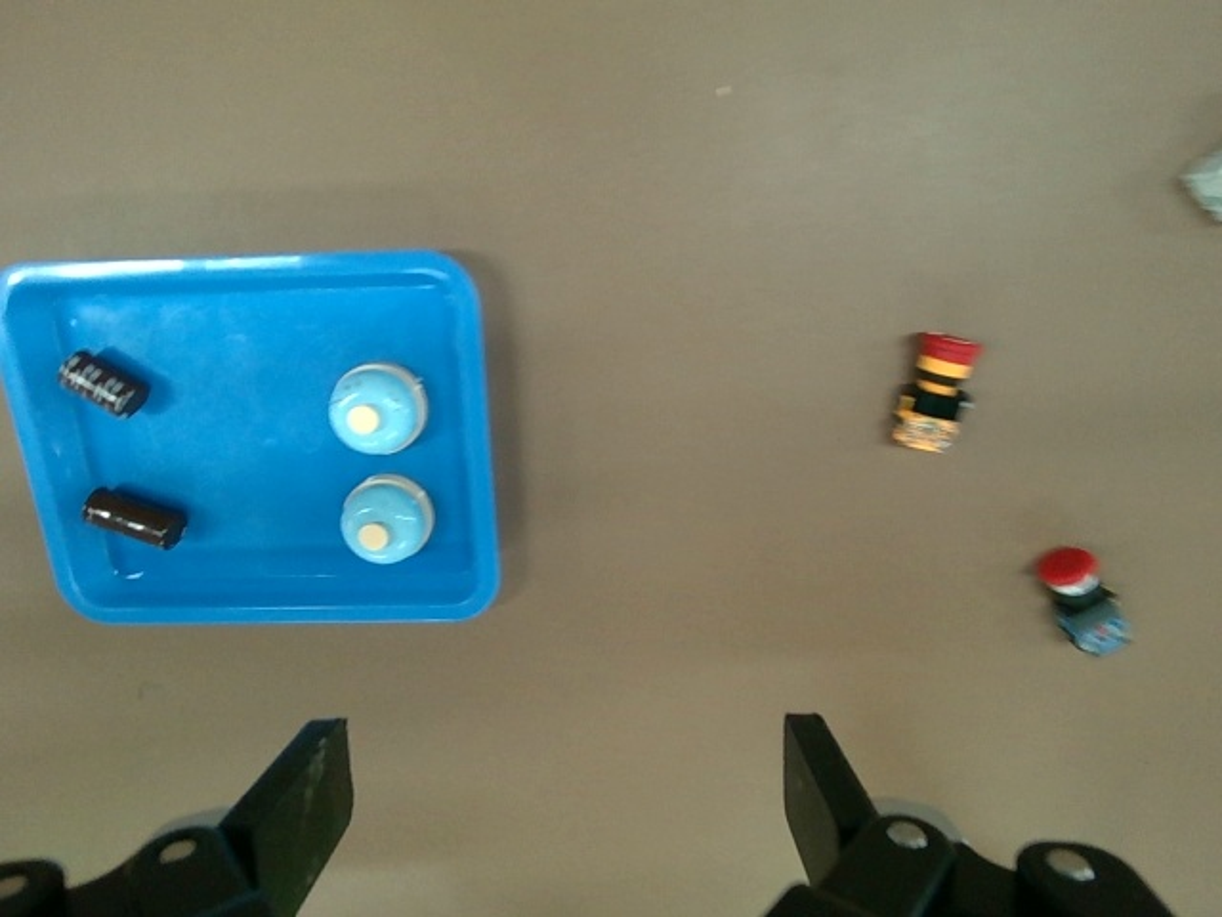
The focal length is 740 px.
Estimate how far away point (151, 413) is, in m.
0.535
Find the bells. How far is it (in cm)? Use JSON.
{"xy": [377, 405], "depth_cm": 48.7}
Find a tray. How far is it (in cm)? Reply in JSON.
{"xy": [249, 363], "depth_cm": 52.3}
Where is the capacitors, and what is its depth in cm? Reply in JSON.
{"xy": [102, 381], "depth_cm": 50.5}
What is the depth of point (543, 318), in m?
0.510
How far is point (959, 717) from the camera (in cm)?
59.3
